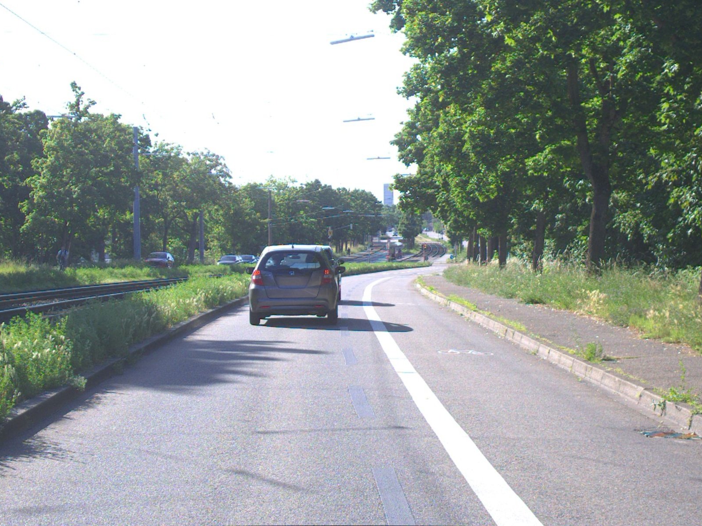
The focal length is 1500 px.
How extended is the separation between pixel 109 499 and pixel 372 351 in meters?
12.1

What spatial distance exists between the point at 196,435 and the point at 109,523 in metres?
3.59

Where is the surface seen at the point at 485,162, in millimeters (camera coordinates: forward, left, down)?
(50359, -4486, -3346)

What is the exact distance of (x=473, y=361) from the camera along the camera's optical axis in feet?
64.9

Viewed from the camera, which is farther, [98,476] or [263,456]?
[263,456]

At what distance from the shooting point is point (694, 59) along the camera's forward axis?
888 inches

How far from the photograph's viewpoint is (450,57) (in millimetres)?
36492

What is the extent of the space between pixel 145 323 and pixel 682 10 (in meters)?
9.35

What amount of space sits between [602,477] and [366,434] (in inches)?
95.5

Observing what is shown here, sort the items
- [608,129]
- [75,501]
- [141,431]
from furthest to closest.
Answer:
[608,129] > [141,431] > [75,501]

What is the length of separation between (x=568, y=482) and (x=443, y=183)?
60.6 metres

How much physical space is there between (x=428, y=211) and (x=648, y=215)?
23.5m

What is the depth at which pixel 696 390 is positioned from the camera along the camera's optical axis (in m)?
14.0

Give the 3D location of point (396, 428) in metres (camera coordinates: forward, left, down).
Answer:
(12.24, -0.37, 1.34)

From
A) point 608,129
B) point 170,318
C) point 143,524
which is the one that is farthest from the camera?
point 608,129

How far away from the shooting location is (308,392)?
15140 millimetres

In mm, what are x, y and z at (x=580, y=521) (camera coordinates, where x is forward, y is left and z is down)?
(8341, -1269, 1421)

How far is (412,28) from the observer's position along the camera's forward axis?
36.8 m

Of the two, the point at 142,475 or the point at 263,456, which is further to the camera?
the point at 263,456

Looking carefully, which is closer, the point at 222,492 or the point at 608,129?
the point at 222,492

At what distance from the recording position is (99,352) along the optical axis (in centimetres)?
1664

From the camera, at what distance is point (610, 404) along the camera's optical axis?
14.7 metres

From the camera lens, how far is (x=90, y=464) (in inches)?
400
